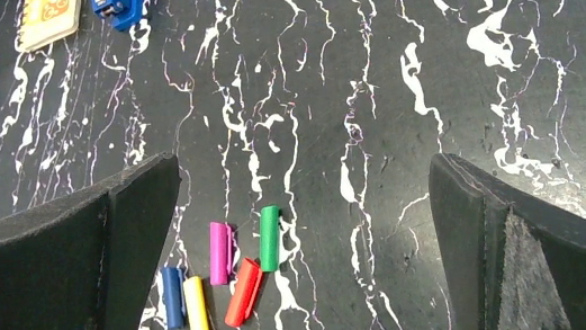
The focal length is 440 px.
Prompt: In the camera image, which side of the gripper is the red cap at x=250, y=275 on: left or right?
A. right
B. left
Response: B

Prompt: is the red cap at x=250, y=275 down or up from the green cap at x=270, y=213 in the frame
A. down
B. up
Response: A

Prompt: fingertips to the right of the green cap at x=270, y=213?
A. Yes
B. No
Response: A

Prompt: Does a forward move of 1 inch leave the gripper's fingertips short of the green cap at x=270, y=213?
A. No
B. Yes
Response: B

